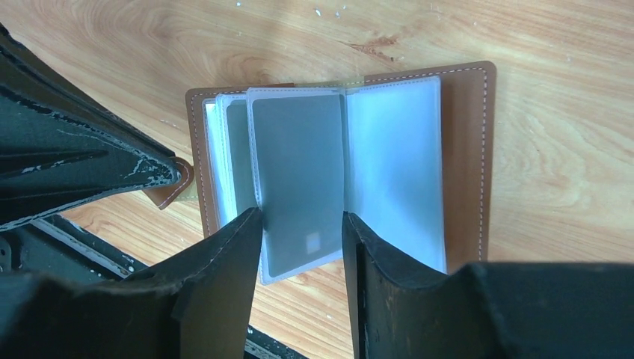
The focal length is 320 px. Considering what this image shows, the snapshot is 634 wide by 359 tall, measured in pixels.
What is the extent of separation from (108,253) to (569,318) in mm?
315

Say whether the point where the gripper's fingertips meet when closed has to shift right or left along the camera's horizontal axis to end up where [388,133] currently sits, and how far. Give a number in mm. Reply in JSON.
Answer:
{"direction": "right", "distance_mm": 42}

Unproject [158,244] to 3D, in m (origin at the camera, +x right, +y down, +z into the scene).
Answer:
(-0.118, 0.051, 0.244)

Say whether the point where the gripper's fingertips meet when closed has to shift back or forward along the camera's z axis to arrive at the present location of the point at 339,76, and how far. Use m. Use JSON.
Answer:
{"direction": "forward", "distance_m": 0.025}

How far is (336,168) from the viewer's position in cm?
16.6

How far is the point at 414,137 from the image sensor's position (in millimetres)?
153

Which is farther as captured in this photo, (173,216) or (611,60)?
(173,216)

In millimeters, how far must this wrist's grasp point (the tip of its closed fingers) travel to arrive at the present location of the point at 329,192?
24

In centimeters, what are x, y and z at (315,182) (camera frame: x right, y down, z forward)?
(0.1, 0.3, 16.0)

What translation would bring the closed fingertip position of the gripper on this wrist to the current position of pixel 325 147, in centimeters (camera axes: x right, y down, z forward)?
(1.2, -3.3, 1.2)

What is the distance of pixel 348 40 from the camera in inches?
6.64

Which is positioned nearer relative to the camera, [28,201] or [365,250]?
[365,250]

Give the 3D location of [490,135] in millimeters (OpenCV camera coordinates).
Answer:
(85, -20, 154)

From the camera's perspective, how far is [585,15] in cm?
13.6

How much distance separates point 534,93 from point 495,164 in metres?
0.037

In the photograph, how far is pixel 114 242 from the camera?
0.851 feet

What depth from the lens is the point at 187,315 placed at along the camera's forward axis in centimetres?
6.1

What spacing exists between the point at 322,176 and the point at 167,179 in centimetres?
7.9

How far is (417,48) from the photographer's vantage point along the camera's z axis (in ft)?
0.522

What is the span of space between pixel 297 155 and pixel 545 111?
117 mm

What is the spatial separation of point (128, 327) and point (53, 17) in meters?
0.277

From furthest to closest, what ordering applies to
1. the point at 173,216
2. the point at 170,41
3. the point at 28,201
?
the point at 173,216, the point at 170,41, the point at 28,201

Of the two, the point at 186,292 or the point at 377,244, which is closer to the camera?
the point at 186,292

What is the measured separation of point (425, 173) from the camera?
155 mm

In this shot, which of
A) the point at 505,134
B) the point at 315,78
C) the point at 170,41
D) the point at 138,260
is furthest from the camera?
the point at 138,260

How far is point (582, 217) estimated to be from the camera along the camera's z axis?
0.499 feet

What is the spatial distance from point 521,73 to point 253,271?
0.148m
